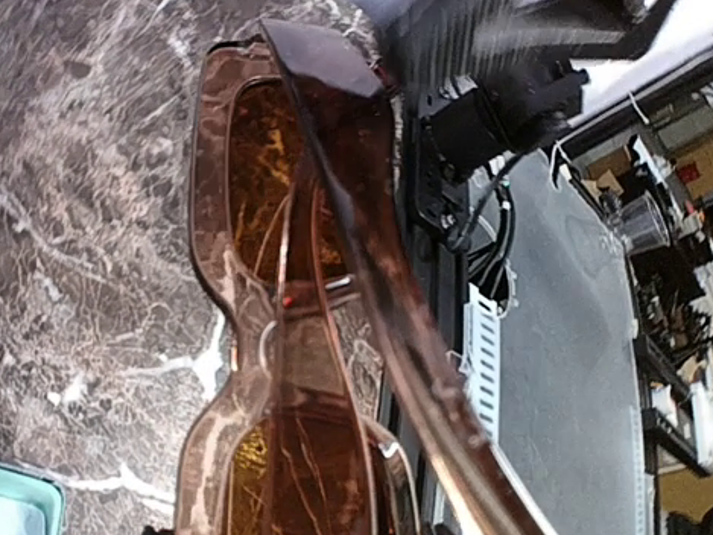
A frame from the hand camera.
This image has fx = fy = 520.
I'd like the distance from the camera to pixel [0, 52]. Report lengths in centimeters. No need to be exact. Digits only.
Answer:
21
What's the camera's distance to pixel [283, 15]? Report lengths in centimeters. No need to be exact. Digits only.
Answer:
40
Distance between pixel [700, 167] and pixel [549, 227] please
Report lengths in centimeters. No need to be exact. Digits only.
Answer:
501
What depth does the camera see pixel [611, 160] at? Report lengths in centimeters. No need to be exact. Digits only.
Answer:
351
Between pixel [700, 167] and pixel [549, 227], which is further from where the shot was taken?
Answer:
pixel [700, 167]
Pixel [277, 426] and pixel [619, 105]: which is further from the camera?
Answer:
pixel [619, 105]
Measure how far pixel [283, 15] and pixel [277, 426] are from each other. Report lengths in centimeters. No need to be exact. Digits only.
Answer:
39
